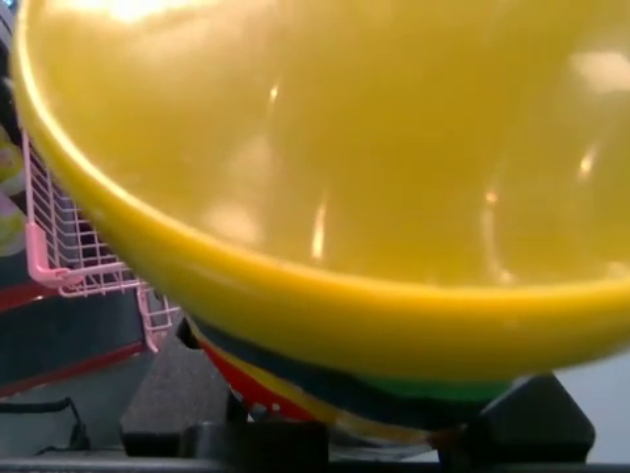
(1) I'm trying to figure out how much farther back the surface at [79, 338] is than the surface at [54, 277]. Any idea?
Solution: approximately 55 cm
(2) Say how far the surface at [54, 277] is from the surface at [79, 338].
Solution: approximately 65 cm
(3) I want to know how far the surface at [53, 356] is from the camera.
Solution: approximately 101 cm
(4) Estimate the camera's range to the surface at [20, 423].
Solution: approximately 101 cm
